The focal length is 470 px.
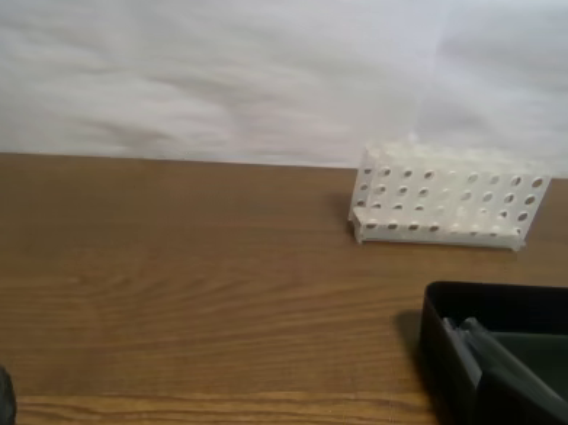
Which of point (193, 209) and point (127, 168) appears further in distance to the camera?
point (127, 168)

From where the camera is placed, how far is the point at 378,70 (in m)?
0.604

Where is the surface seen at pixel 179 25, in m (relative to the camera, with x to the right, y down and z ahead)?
(-0.123, -0.219, 0.544)

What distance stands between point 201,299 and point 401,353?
162 mm

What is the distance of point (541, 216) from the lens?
0.599 m

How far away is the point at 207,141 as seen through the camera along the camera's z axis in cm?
61.8

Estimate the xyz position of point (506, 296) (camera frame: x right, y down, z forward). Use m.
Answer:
(0.172, 0.066, 0.381)

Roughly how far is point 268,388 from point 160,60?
16.29 inches

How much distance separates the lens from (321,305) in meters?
0.397

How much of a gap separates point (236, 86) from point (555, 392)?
45.0cm

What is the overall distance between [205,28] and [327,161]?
0.771ft

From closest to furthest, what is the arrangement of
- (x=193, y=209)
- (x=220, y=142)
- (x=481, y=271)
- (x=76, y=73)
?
(x=481, y=271), (x=193, y=209), (x=76, y=73), (x=220, y=142)

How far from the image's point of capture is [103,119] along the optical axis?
586 millimetres

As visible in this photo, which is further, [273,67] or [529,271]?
[273,67]

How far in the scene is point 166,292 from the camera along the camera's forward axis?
386 mm

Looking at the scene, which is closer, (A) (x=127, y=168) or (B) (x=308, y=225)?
(B) (x=308, y=225)

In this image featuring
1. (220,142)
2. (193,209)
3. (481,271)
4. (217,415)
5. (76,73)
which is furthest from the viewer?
(220,142)

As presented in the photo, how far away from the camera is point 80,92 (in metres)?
0.565

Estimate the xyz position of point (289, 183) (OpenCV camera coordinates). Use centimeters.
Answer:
(0.6, -3.7, 60.1)

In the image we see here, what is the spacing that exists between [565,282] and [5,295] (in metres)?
0.509

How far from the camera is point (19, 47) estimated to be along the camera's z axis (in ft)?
1.748

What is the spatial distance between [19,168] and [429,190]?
47.2 cm

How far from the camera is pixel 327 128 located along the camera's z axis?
2.071ft
